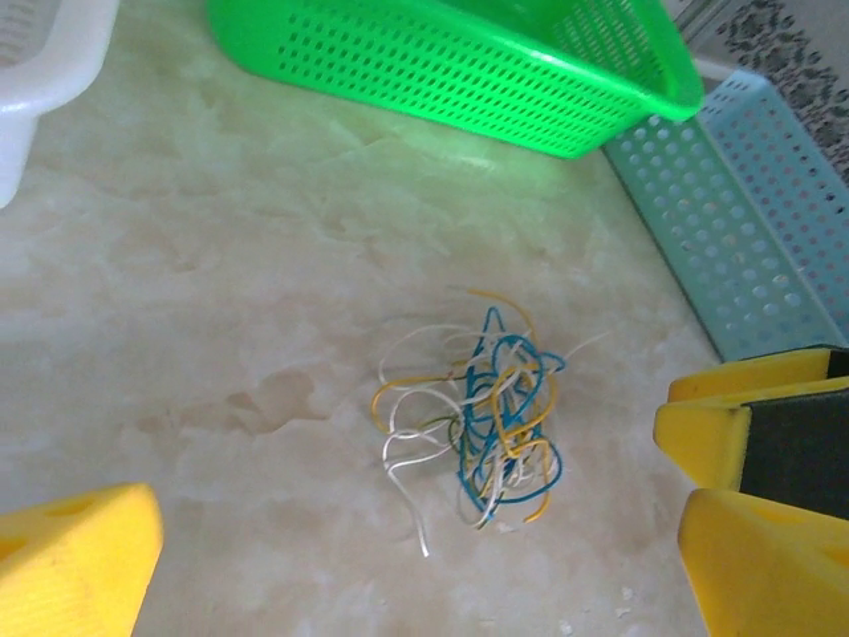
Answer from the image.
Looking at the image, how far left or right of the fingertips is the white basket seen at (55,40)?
10.2 cm to the left
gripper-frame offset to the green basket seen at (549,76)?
8.1 cm to the right, 6.8 cm up, 29.3 cm forward
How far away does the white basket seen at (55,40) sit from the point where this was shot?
14.4 cm
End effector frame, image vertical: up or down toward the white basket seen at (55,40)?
up
